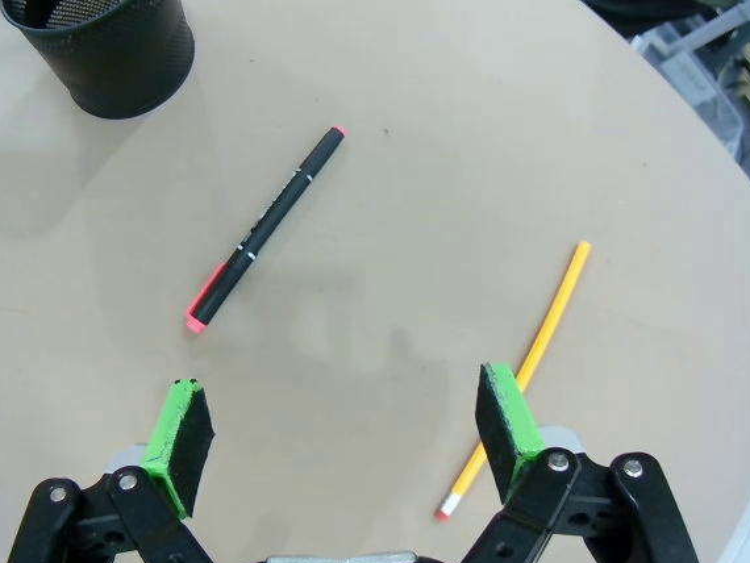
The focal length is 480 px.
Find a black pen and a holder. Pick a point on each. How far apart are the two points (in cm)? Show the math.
Black pen: at (266, 228), depth: about 24.1 cm
Holder: at (99, 26), depth: about 15.8 cm
Gap in the image plane: about 9.6 cm
Depth gap = 24.1 - 15.8 = 8.3 cm
Straight-line distance = sqrt(gap in the image plane^2 + depth gap^2) = sqrt(9.6^2 + 8.3^2) = 12.7 cm
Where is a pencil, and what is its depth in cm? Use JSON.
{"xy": [544, 328], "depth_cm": 26.0}
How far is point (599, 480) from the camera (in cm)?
8.5
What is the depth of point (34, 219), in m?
0.230
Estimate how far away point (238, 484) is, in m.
0.234
